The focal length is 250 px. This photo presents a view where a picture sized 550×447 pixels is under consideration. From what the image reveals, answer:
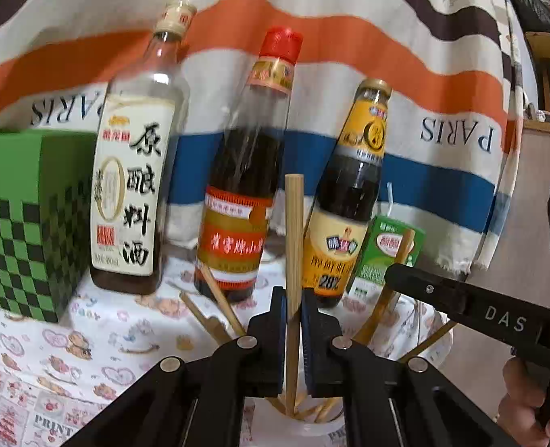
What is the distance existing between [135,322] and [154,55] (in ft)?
0.690

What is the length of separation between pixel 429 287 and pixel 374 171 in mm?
129

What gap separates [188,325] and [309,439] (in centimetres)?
14.9

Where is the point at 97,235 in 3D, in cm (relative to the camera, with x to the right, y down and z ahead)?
(-14.4, 0.8, 16.3)

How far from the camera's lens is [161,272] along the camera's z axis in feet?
0.689

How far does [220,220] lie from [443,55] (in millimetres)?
373

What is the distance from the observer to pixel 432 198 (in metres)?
0.281

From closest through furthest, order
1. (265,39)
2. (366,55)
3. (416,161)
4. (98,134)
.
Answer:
(98,134)
(265,39)
(366,55)
(416,161)

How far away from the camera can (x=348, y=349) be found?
0.236 ft

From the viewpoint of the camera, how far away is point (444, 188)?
0.258m

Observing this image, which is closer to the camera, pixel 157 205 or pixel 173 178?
pixel 157 205

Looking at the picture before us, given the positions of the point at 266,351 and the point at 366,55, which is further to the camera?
the point at 366,55

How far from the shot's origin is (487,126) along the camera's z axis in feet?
0.634

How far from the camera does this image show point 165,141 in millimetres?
163

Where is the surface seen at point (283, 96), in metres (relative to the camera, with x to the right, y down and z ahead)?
(0.006, -0.109, 0.193)

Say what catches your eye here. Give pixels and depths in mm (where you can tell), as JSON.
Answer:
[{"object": "white cup", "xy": [291, 431], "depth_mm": 147}, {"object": "clear cooking-wine bottle", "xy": [134, 187]}, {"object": "green checkered box", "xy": [13, 219]}, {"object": "red-capped dark bottle", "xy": [247, 187], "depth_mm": 197}, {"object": "wooden chopstick", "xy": [293, 235], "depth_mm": 98}, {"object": "yellow-labelled vinegar bottle", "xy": [350, 211], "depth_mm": 222}]

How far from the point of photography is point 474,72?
7.45 inches

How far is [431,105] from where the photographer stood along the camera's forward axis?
0.263 meters
